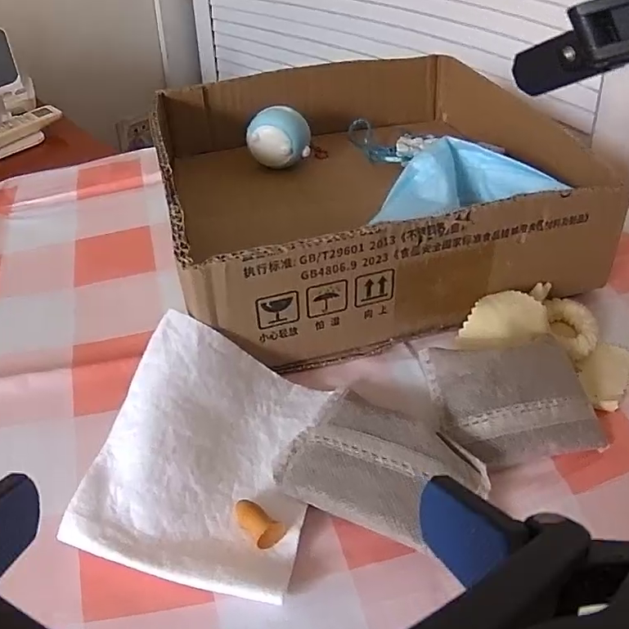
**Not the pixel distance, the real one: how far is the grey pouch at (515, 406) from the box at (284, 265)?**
around 123 mm

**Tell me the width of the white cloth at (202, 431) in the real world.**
around 89 mm

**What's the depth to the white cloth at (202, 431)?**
around 264 mm

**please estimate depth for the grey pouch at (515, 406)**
around 255 mm

